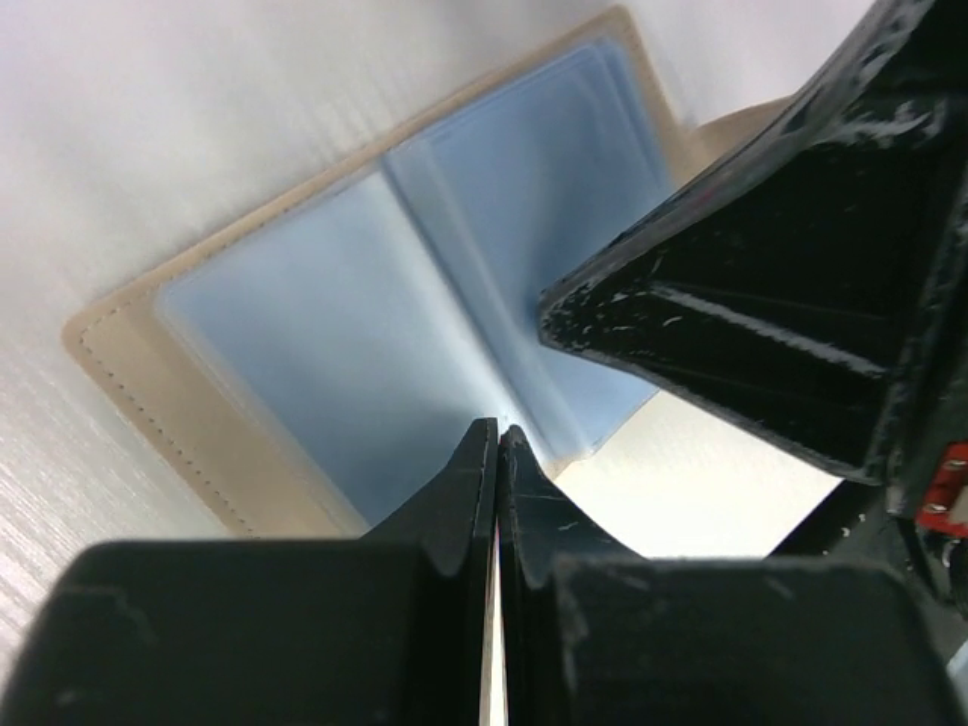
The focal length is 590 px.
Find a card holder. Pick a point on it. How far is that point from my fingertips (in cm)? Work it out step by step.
Where the fingertips would meet: pixel (495, 440), depth ≈ 14.9 cm
Card holder: pixel (307, 362), depth ≈ 14.0 cm
Forward = object depth - fingertip depth = 14.0 - 14.9 = -0.9 cm
Right of the fingertips ≈ -4.5 cm
Down from the fingertips ≈ -2.0 cm
Straight-line distance = √(forward² + right² + down²) = √((-0.9)² + (-4.5)² + (-2.0)²) = 5.0 cm
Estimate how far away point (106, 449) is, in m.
0.127
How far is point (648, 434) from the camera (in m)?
0.190
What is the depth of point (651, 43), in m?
0.167
